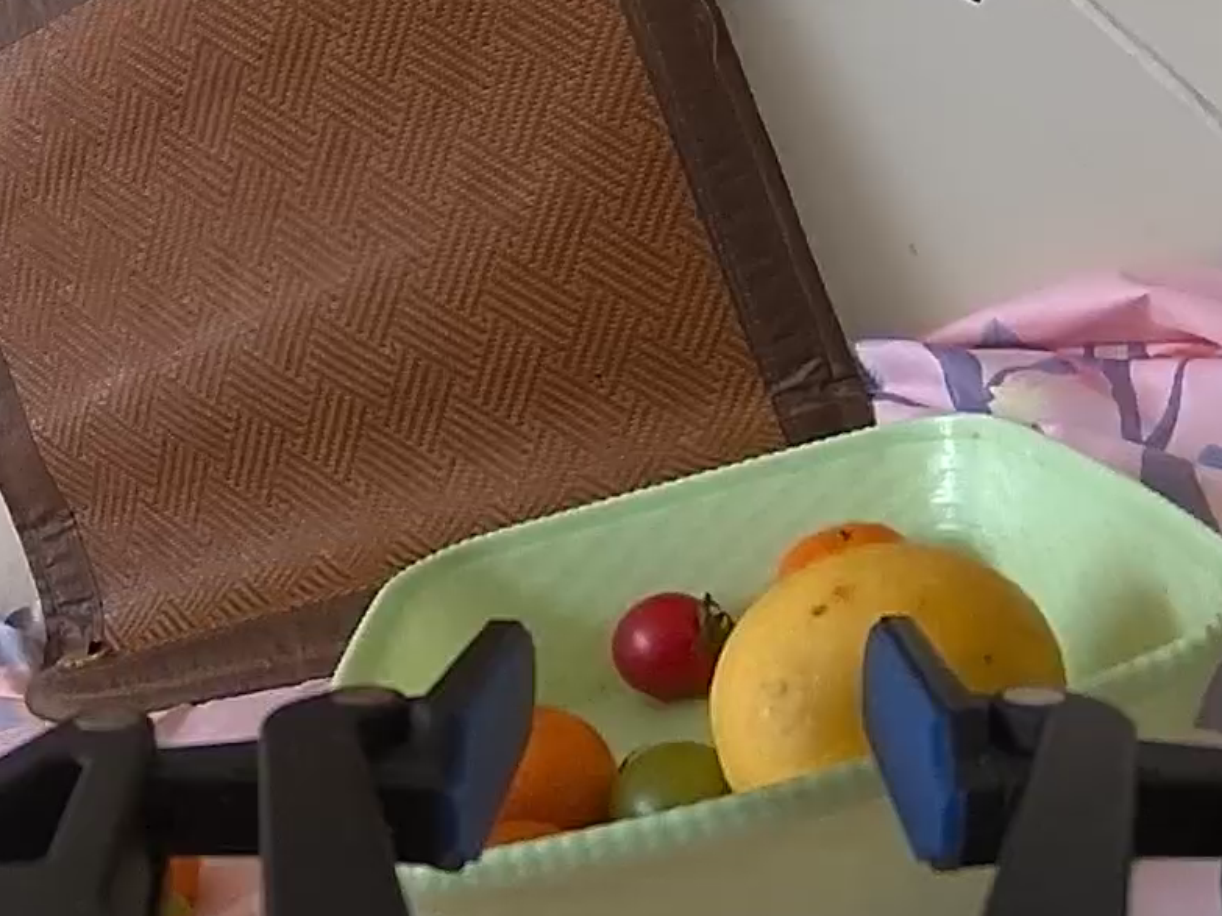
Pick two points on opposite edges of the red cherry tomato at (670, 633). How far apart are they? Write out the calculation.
True span ≈ 2.8 cm
Opposite edges: (647, 695), (686, 594)
Apparent span = √((686 - 647)² + (695 - 594)²) = 108 px
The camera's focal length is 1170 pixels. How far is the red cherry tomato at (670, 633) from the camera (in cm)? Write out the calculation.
Distance from the camera = focal length · true span / apparent span = 1170 · 2.8 / 108 = 30.3 cm
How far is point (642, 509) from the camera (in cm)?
32.4
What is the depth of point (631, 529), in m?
0.322
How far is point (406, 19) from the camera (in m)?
0.439
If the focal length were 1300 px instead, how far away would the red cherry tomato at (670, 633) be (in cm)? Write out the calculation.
Distance from the camera = focal length · true span / apparent span = 1300 · 2.8 / 108 = 33.7 cm
